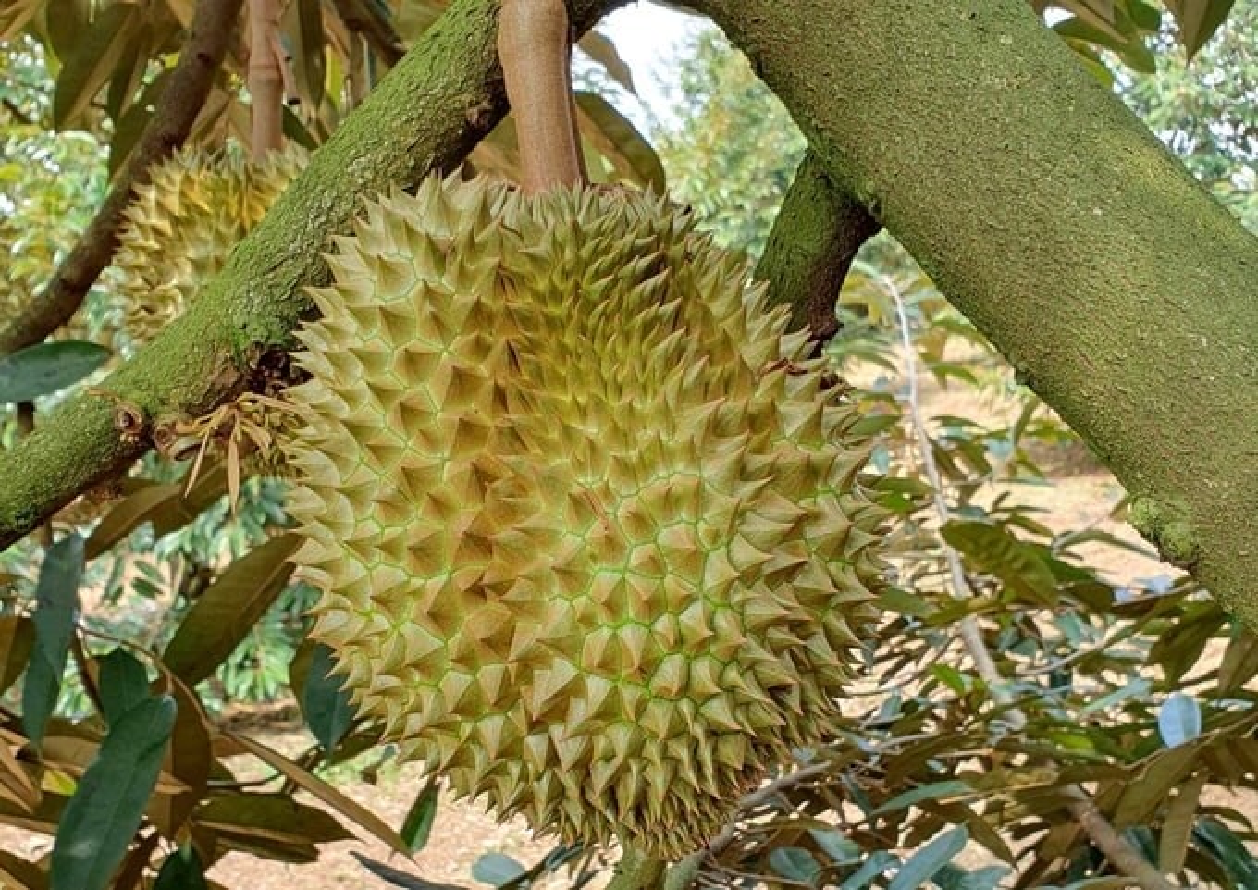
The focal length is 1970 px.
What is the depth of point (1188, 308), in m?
0.63
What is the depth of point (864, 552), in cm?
80.5
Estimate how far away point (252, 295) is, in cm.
82.3
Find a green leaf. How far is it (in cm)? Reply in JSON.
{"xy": [50, 633], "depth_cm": 93.4}
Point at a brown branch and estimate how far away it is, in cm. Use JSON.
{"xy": [813, 248], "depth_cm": 83.5}
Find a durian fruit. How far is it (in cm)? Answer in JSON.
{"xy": [576, 511], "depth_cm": 76.4}
